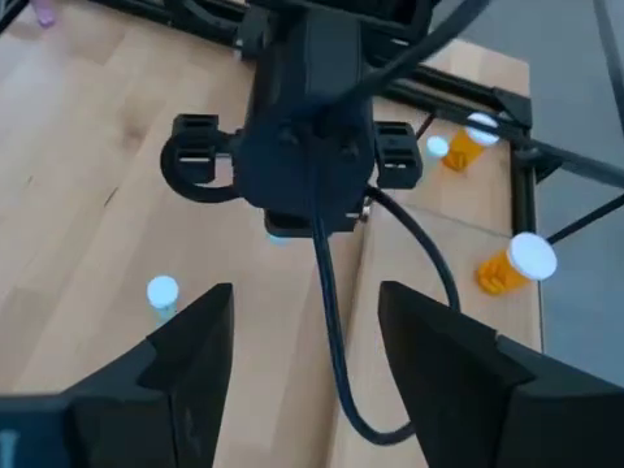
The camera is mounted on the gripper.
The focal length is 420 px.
If the arm adds an item to the right end of the row formed by the smaller bottle located at column 161, row 290 and the small bottle located at column 523, row 264, which one does it go next to, the small bottle located at column 523, row 264 or the smaller bottle located at column 161, row 290?
Answer:
the small bottle
A crop window is centered on the small bottle located at column 523, row 264. To re-center it on the smaller bottle located at column 161, row 290, which way should it slide, left or right?
Answer:
left
